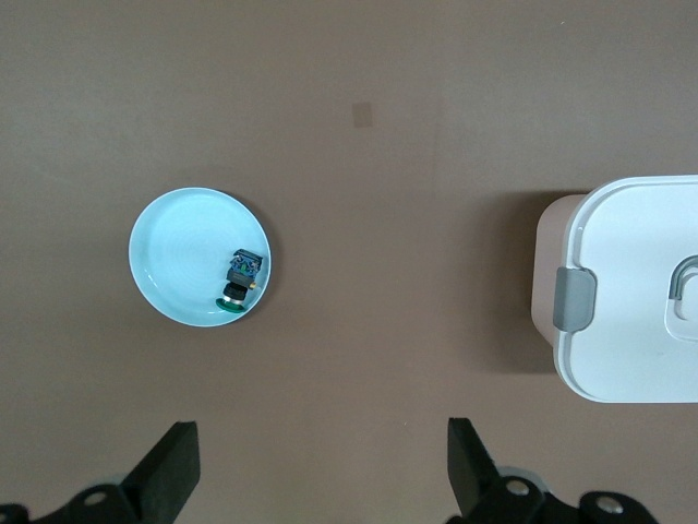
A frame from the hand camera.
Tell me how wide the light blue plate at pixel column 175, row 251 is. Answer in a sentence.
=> The light blue plate at pixel column 175, row 251 measures 18.5 cm across.
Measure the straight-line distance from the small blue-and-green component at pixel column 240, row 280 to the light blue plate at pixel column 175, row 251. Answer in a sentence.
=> Going straight from the small blue-and-green component at pixel column 240, row 280 to the light blue plate at pixel column 175, row 251 covers 10.2 cm.
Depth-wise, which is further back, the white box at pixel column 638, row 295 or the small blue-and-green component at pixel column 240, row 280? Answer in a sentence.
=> Of the white box at pixel column 638, row 295 and the small blue-and-green component at pixel column 240, row 280, the more remote from the camera is the small blue-and-green component.
